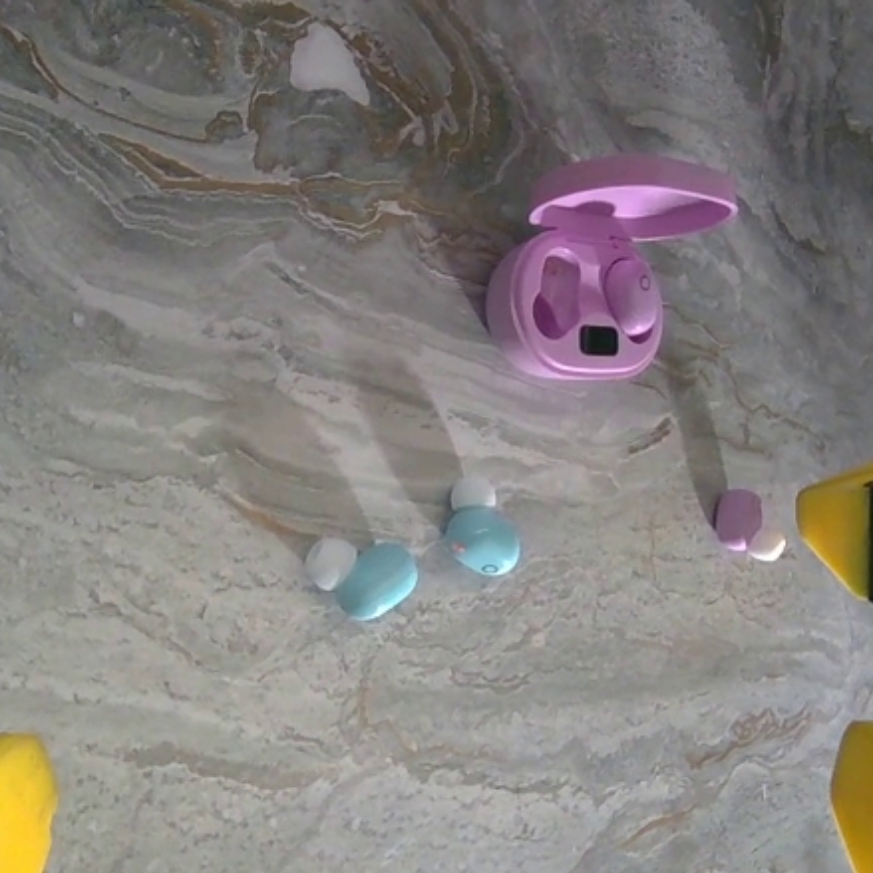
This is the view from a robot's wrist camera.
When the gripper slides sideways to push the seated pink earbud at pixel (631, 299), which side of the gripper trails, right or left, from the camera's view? left
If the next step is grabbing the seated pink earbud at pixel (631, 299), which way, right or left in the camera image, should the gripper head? right
